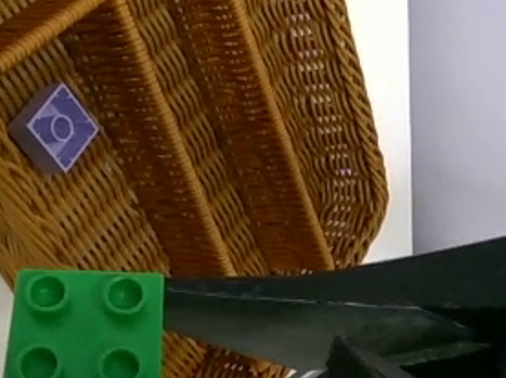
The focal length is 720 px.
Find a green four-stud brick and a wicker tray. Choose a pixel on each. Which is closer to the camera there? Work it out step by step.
Green four-stud brick: at (84, 351), depth ~ 14.9 cm
Wicker tray: at (178, 37), depth ~ 43.9 cm
Compare the depths: 14.9 < 43.9
Closer to the camera: green four-stud brick
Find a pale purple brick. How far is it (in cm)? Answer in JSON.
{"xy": [55, 130], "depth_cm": 35.8}
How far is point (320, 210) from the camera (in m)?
0.569
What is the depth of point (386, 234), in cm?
70.6
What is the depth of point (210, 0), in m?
0.409
